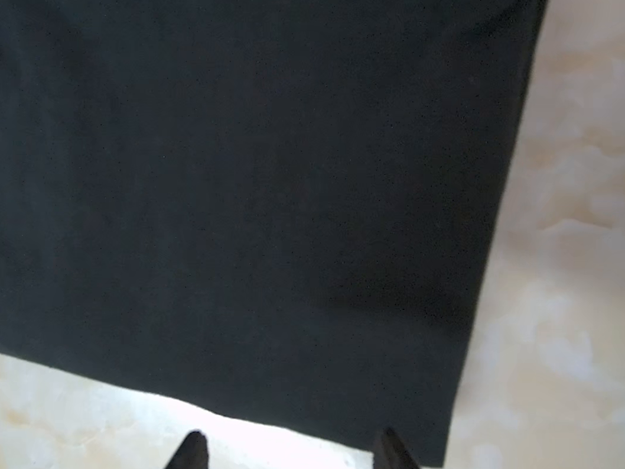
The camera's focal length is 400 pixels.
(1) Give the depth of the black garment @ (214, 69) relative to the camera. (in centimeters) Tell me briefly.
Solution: About 16.2 cm.
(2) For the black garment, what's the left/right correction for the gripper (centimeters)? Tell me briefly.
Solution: From here, 2.8 cm to the left.
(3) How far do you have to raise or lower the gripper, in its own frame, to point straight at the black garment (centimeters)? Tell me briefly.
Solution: 6.8 cm up.
